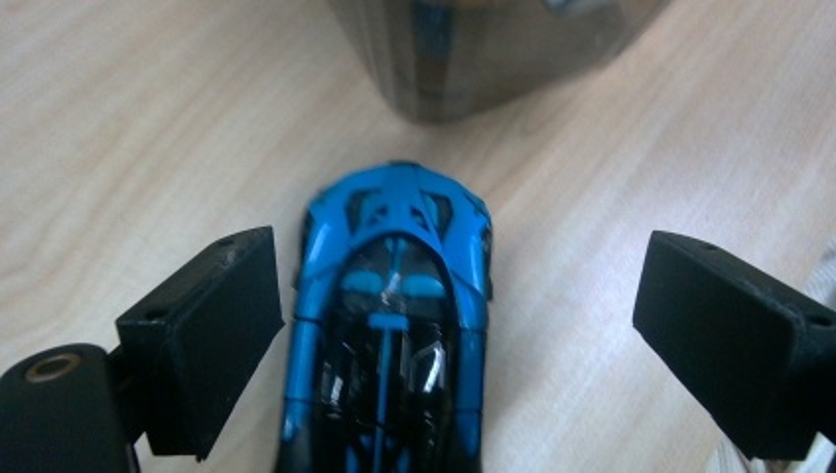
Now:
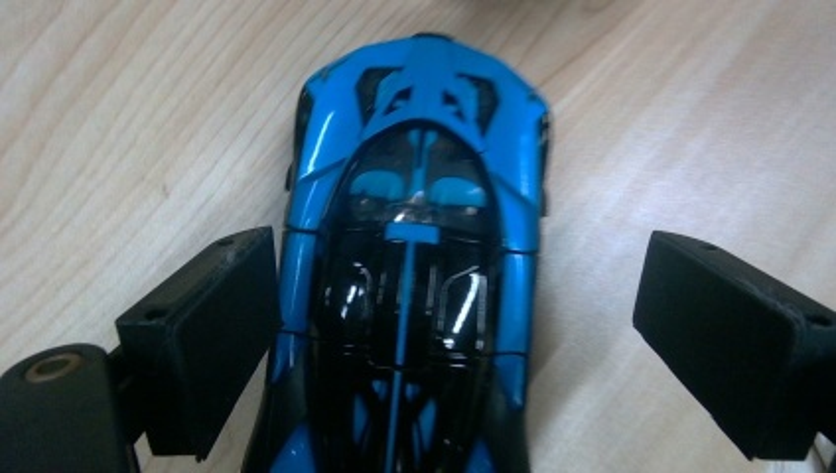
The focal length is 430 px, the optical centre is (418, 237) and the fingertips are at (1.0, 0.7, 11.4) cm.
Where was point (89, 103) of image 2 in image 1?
[134, 215]
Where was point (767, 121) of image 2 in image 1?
[669, 212]
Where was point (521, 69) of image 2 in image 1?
[473, 183]
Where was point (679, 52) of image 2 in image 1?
[597, 162]
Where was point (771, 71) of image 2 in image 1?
[668, 175]
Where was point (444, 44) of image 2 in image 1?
[412, 169]
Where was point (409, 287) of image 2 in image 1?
[386, 361]
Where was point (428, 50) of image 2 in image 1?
[400, 175]
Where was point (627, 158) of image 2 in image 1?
[560, 247]
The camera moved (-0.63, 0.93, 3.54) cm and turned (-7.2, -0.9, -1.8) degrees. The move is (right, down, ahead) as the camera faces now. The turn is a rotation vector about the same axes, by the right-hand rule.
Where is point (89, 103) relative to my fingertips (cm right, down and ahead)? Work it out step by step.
Match in image 1: (134, 215)
Lens distortion: small
With the camera's turn undone = (134, 215) rotated by (7.2, 0.9, 1.8) degrees = (141, 152)
Shift in x = 141 - 89 = 52 px
Pixels from centre = 141 - 418 = -277 px
Depth = (focal length * move right - pixels from centre * move ahead) / shift = (430 * (-0.63) - (-277) * 3.54) / 52 = (-270.9 - (-980.58)) / 52 = 709.68 / 52 = 13.6 cm
Right of the camera = (x - centre x) * depth / focal length = (89 - 418) * 13.6 / 430 = -10.4 cm
Down from the camera = (y - centre y) * depth / focal length = (103 - 237) * 13.6 / 430 = -4.2 cm
Offset = (right, down, depth) - fingertips = (-10.4, -4.2, 13.6) - (1.0, 0.7, 11.4) = (-11.4, -4.9, 2.2) cm
Is that point where the fingertips would close? no
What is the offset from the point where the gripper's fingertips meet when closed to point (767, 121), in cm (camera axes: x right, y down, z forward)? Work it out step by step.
Match in image 1: (669, 212)
Lens distortion: small
With the camera's turn undone = (669, 212) rotated by (7.2, 0.9, 1.8) degrees = (683, 165)
Shift in x = 683 - 767 = -84 px
Pixels from centre = 683 - 418 = 265 px
Depth = (focal length * move right - pixels from centre * move ahead) / shift = (430 * (-0.63) - 265 * 3.54) / (-84) = (-270.9 - 938.1) / (-84) = -1209 / (-84) = 14.4 cm
Right of the camera ~ 11.9 cm
Down from the camera ~ -3.9 cm
Offset = (right, down, depth) - fingertips = (11.9, -3.9, 14.4) - (1.0, 0.7, 11.4) = (10.9, -4.6, 3.0) cm
Is that point where the fingertips would close? no
